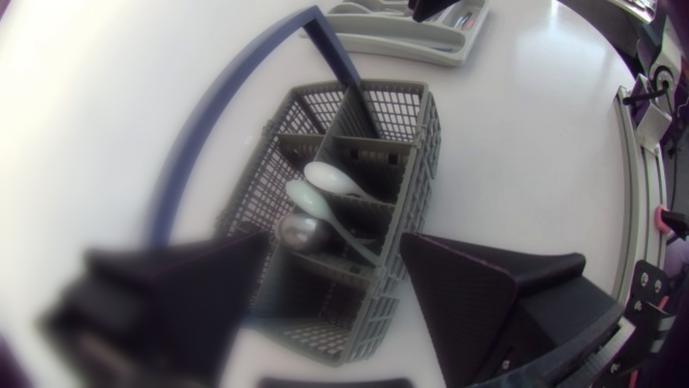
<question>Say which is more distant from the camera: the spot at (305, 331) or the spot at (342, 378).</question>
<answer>the spot at (342, 378)</answer>
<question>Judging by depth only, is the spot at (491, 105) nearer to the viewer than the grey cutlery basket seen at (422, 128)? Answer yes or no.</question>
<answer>no</answer>
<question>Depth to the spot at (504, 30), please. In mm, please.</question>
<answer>332 millimetres</answer>
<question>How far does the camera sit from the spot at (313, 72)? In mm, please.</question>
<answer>470 millimetres</answer>
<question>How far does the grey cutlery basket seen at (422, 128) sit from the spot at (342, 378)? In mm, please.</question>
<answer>256 millimetres</answer>
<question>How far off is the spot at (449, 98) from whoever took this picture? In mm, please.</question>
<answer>310 millimetres</answer>
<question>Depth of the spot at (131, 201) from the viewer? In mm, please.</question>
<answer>495 millimetres</answer>
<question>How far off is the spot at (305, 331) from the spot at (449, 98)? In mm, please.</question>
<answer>333 millimetres</answer>
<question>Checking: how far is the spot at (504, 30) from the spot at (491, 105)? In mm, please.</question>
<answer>231 millimetres</answer>
